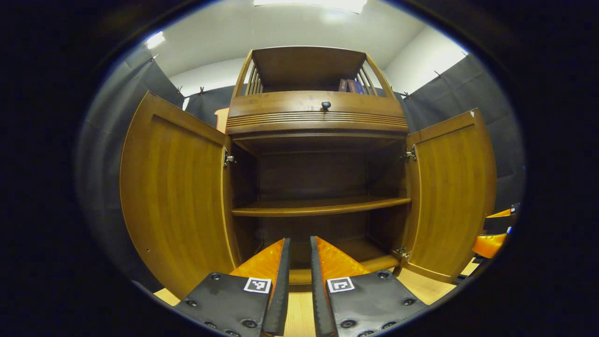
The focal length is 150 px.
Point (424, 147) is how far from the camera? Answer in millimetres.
Approximately 294 millimetres
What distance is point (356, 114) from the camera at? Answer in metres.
Approximately 0.372 metres
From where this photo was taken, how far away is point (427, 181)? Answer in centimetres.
Approximately 29.2 centimetres
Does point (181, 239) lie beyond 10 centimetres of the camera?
Yes
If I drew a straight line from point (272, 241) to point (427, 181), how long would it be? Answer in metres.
Approximately 0.730 metres
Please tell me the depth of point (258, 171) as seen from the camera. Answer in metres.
Approximately 0.690 metres
